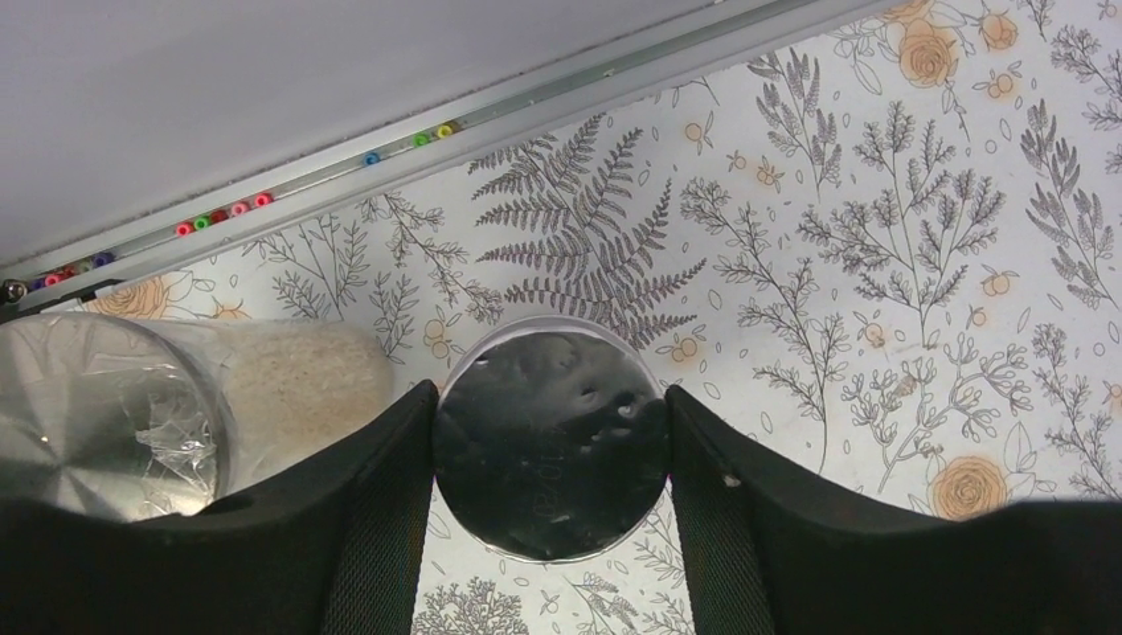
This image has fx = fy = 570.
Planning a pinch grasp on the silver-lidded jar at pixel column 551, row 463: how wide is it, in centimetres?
It's about 5.4 centimetres across.
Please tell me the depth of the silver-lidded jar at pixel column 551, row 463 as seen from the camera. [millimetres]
The silver-lidded jar at pixel column 551, row 463 sits about 130 millimetres away.
